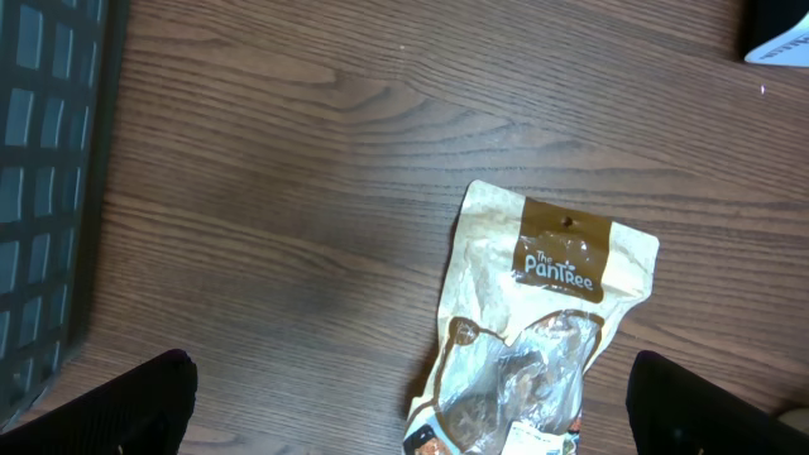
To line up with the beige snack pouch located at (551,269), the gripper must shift right.
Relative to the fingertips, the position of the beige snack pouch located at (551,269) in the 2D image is higher.
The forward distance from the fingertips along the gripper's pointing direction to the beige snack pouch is 18 cm.
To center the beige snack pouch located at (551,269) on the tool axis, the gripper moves 10 cm right and 8 cm down.
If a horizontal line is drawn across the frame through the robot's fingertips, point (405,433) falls below it.
